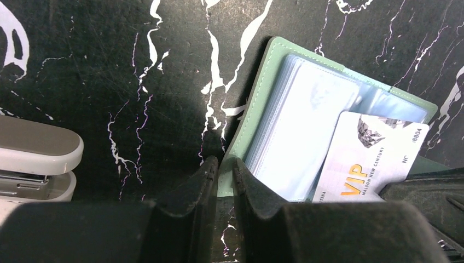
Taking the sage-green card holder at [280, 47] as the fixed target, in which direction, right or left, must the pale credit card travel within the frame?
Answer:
Left
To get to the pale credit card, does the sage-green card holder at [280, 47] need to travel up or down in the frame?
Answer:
Down
